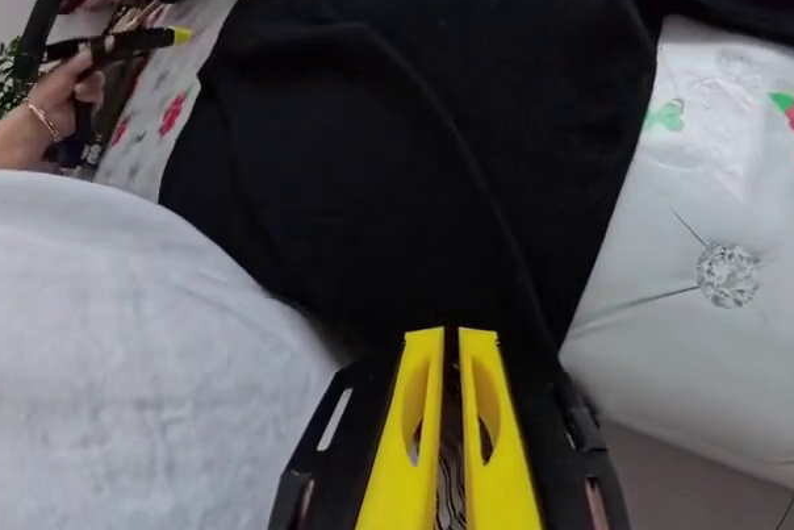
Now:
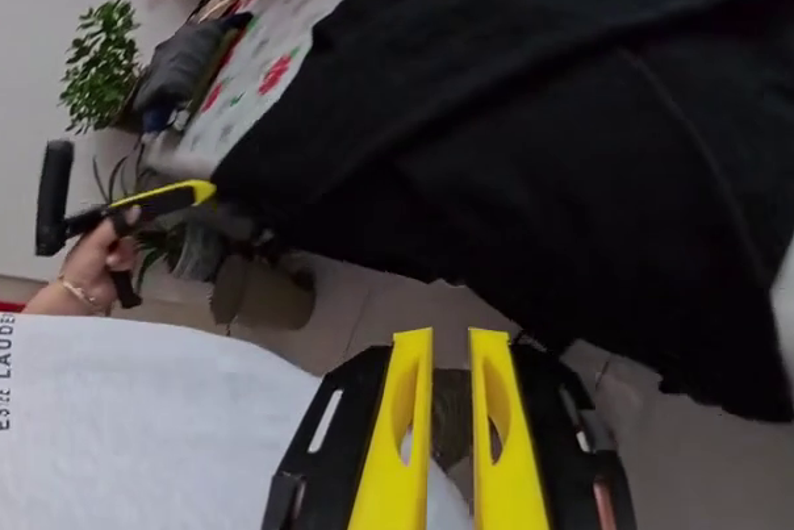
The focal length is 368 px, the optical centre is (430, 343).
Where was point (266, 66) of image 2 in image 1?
[165, 103]
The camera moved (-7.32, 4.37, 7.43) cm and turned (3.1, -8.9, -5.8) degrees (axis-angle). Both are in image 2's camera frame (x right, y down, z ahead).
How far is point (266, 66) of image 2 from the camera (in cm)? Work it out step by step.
Same point in image 1: (165, 103)
Lens distortion: too large to triangulate
Estimated depth ≈ 54.7 cm
